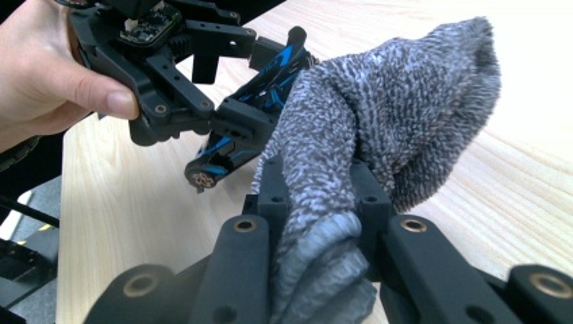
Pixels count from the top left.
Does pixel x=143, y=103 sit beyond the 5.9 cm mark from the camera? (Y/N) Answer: Y
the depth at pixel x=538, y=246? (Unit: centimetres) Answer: Maybe 17.2 cm.
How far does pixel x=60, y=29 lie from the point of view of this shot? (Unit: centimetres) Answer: 15.7 cm, roughly.
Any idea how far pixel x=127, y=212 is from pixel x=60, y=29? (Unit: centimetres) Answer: Around 19.4 cm, point to point.
